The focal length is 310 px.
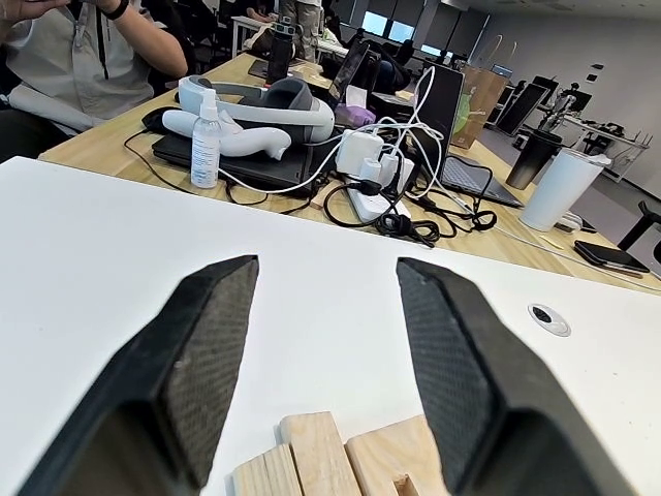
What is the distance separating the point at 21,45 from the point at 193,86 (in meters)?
0.63

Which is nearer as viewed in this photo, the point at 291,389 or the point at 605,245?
the point at 291,389

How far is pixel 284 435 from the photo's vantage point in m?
0.22

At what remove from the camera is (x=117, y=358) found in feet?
0.19

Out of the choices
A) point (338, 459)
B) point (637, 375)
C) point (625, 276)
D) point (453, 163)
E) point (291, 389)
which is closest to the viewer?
point (338, 459)

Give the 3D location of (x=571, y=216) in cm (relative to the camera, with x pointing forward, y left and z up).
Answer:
(75.0, -58.0, 9.6)

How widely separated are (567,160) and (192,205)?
73.0cm

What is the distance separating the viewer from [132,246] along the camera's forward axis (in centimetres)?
34.3

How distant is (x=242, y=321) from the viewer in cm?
8.7

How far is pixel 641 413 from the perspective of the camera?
13.48 inches

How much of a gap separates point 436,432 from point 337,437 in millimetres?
172

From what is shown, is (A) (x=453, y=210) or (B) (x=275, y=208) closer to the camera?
(B) (x=275, y=208)

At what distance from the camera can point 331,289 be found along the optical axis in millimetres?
372

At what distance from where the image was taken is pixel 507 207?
0.80 metres

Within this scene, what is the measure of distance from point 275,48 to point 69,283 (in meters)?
1.10

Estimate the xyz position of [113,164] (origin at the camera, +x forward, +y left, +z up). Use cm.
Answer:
(47.6, 32.8, 13.9)

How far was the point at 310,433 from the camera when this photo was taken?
21.7cm

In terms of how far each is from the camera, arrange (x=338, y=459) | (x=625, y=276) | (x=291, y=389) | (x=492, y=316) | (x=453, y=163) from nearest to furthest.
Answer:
(x=492, y=316) → (x=338, y=459) → (x=291, y=389) → (x=625, y=276) → (x=453, y=163)

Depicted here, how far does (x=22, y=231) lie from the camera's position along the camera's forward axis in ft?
1.03

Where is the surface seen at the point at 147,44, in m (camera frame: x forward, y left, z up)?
(0.851, 0.495, 0.577)

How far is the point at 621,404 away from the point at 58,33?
1.31 m

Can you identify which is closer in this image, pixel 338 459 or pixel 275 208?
pixel 338 459

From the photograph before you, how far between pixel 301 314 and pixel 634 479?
0.34 meters
